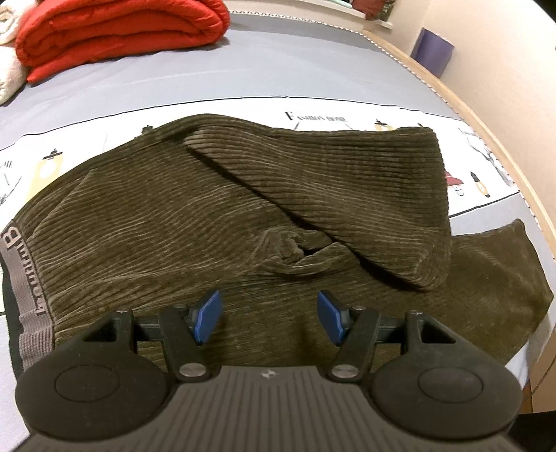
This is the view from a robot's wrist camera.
Pixel x=401, y=27 is at a depth of 0.957 m.
The distance of pixel x=195, y=376 from pixel x=375, y=75 is about 0.879 m.
As the crow flies, pixel x=401, y=27 to pixel x=181, y=38 is 1.222 m.
Measured from the camera, pixel x=462, y=155 is 0.522 m away.
The segment joining pixel x=229, y=113 and pixel x=279, y=55 has a length of 0.361 m.
Relative to the camera, pixel x=279, y=55 sits at a depth of 0.593 m.
The camera sees pixel x=181, y=38 at a depth of 0.508 m.
